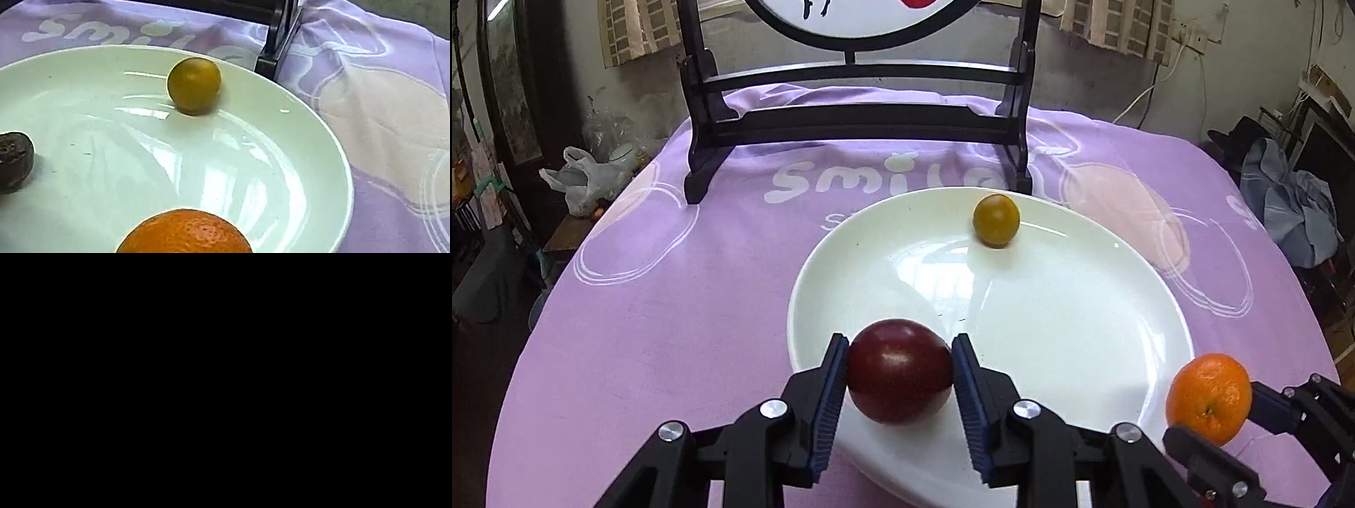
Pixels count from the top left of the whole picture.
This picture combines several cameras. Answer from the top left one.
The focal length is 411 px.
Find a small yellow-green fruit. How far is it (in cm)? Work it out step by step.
Pixel: (194, 86)
Opposite edges: (166, 86), (221, 86)
Span in pixels = 221 - 166 = 55 px
True span ≈ 3.8 cm
Distance from the camera = focal length · true span / span in pixels = 411 · 3.8 / 55 = 28.4 cm
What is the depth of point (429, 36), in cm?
39.0
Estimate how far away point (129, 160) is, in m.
0.26
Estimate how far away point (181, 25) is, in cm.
39.4
